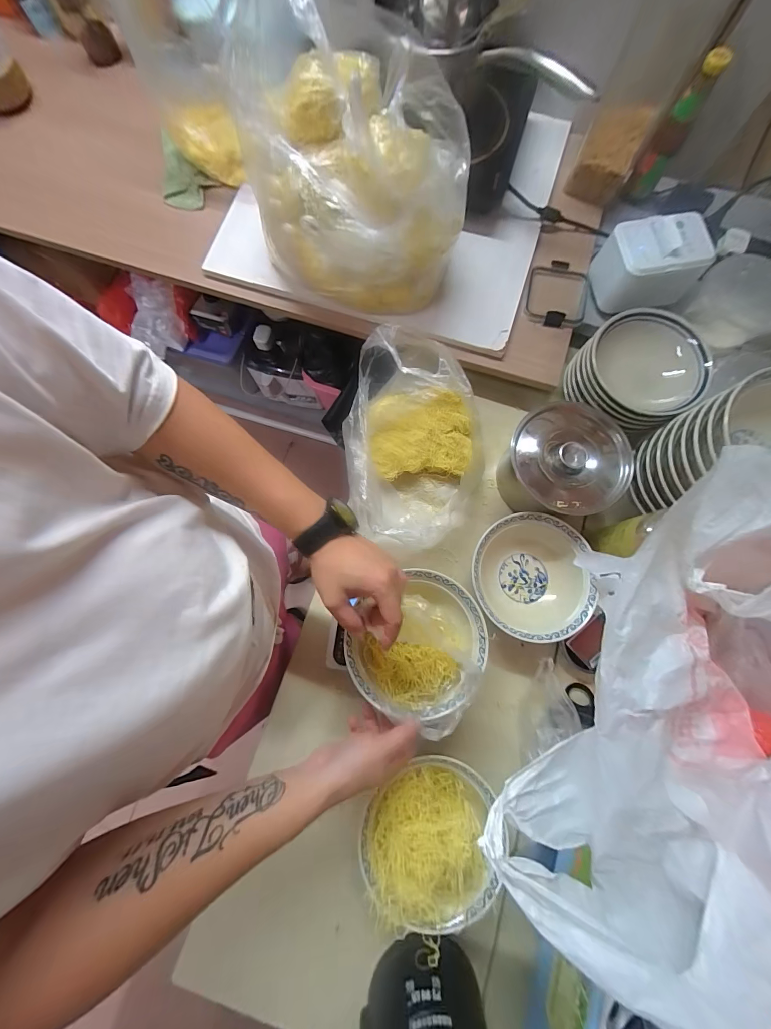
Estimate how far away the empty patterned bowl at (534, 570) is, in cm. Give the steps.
Endpoints: (534, 512), (534, 644)
Real span ≈ 20.4 cm
Span in pixels = 644 - 512 = 132 px
Focal length ≈ 350 px
Distance = focal length · real span / span in pixels = 350 · 20.4 / 132 = 54.1 cm
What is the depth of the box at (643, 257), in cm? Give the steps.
Endpoints: (590, 264), (712, 264)
Real span ≈ 20.7 cm
Span in pixels = 712 - 590 = 122 px
Distance = focal length · real span / span in pixels = 350 · 20.7 / 122 = 59.4 cm
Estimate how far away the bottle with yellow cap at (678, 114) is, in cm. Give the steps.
Endpoints: (724, 45), (630, 201)
Real span ≈ 30.0 cm
Span in pixels = √((724 - 630)² + (201 - 45)²) = 182 px
Distance = focal length · real span / span in pixels = 350 · 30.0 / 182 = 57.7 cm
